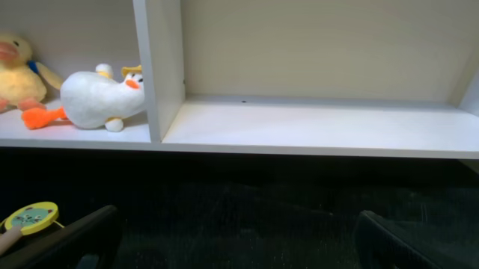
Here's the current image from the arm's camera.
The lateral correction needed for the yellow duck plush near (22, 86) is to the left.
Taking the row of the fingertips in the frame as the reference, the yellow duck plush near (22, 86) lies above it.
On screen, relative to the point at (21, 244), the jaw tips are higher.
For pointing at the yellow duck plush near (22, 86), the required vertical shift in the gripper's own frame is down.
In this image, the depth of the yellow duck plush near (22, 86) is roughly 14.9 inches.
